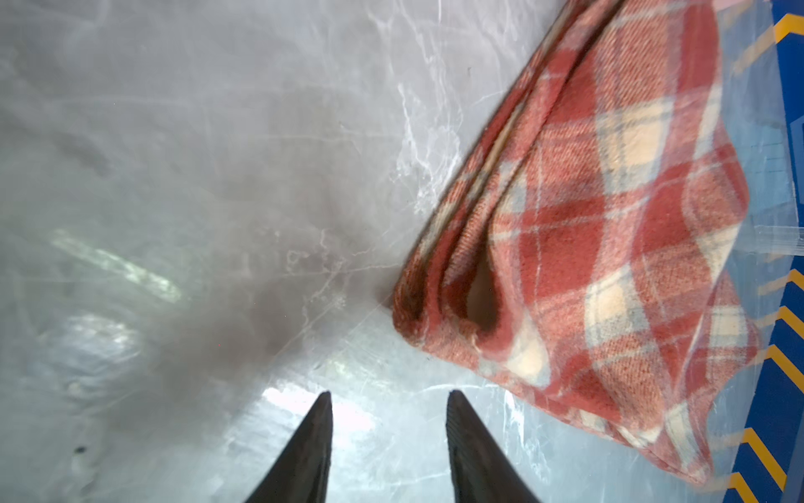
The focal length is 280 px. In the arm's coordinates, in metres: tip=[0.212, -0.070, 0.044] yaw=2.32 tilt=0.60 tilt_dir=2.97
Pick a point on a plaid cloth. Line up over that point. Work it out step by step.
Plaid cloth: pixel (565, 287)
Spot straight below the gripper: (350, 360)
Error right in the picture ≈ 0.132 m
Error up in the picture ≈ 0.018 m
Picture right, in the arm's axes = (cos(yaw), sin(yaw)) = (cos(2.32), sin(2.32)) = (-0.681, 0.732)
Picture up, in the arm's axes = (-sin(yaw), cos(yaw)) = (-0.732, -0.681)
Move = error right × picture right + error up × picture up = 0.132 × (-0.681, 0.732) + 0.018 × (-0.732, -0.681) = (-0.103, 0.084) m
New position = tip + move = (0.212, -0.070) + (-0.103, 0.084) = (0.109, 0.014) m
Length of the move = √((-0.103)² + 0.084²) = 0.133 m
Lined up already (within 0.02 m)? 0.133 ≥ 0.02, so no
